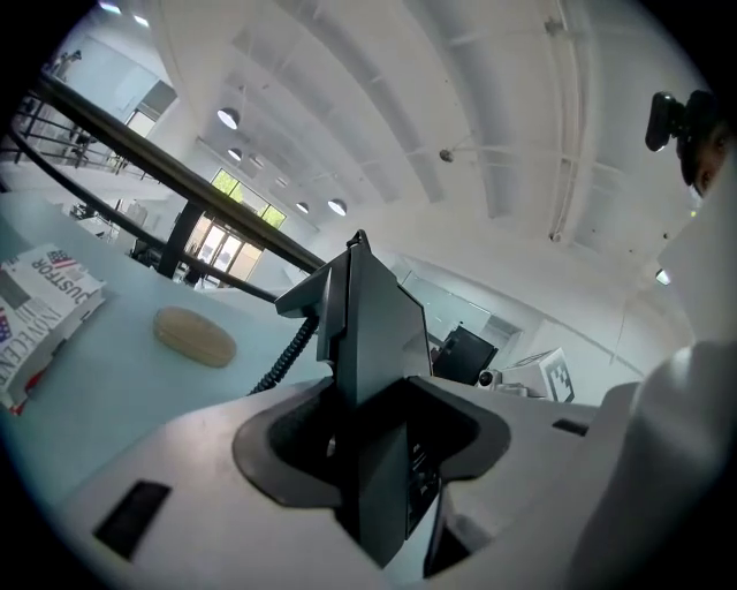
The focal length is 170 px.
[request] What distance is the telephone at <372, 334> from the camera at, in meters? Answer in a sentence.
[reply] The photo places the telephone at <372, 334> at a depth of 0.09 m.
[request] Distance of pixel <458, 246> from camera < 1.5 m? (yes/no)
[reply] no
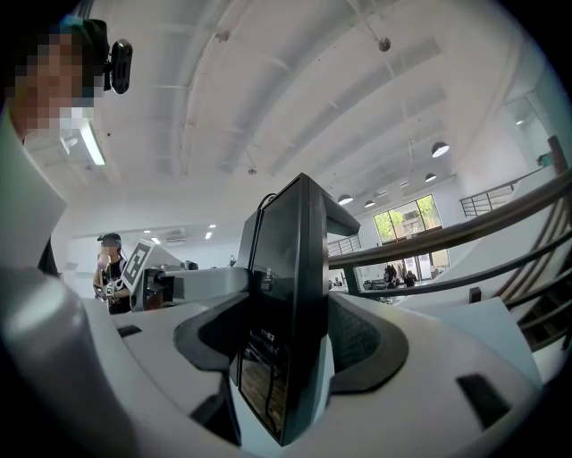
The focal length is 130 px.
[request] What distance is pixel <286, 145> from the camera at, in meters? Answer in a sentence.
[reply] The photo places pixel <286, 145> at a depth of 3.32 m.
[request] Distance of the telephone at <286, 295> from camera < 0.04 m? (yes/no)
[reply] no
